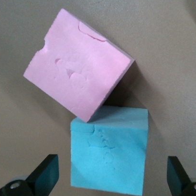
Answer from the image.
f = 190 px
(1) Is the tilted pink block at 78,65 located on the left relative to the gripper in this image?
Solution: Yes.
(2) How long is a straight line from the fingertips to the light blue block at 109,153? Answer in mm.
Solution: ~23 mm.
